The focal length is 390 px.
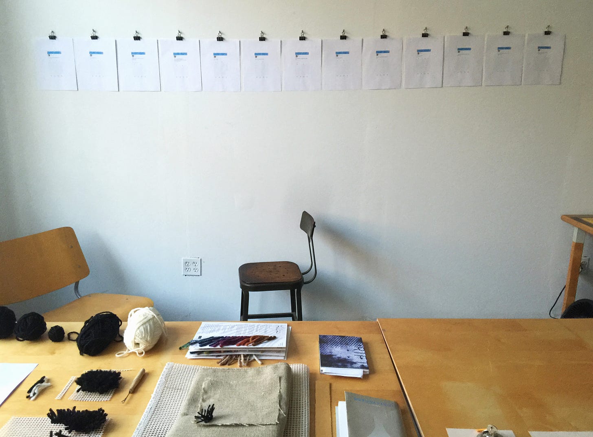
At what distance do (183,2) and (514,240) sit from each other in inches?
93.4

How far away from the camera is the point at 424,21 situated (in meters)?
2.14

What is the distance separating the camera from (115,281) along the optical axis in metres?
2.48

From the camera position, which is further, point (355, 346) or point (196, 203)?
point (196, 203)

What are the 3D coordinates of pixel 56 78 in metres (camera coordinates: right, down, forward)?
(-1.40, -0.82, 2.26)

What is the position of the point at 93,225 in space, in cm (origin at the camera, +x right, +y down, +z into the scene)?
(-128, 4, 242)

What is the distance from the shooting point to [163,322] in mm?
1226

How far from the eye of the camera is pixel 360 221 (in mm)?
2361

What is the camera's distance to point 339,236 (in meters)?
2.38

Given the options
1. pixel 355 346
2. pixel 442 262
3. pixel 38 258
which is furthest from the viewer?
pixel 442 262

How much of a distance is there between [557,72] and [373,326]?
6.18 ft

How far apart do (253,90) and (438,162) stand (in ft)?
3.81

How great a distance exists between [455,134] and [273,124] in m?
1.06

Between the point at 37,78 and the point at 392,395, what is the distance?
252 centimetres

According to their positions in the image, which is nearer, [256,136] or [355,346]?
[355,346]

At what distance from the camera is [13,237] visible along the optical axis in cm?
244

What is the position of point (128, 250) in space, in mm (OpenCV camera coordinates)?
(-1062, 199, 2439)

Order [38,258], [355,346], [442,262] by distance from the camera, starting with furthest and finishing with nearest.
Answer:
[442,262]
[38,258]
[355,346]

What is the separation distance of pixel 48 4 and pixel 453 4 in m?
2.26

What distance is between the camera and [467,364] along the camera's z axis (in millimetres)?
1070

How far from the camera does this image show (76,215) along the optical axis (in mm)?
2412

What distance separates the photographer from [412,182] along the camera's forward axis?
7.57 feet

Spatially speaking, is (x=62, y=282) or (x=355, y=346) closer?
(x=355, y=346)
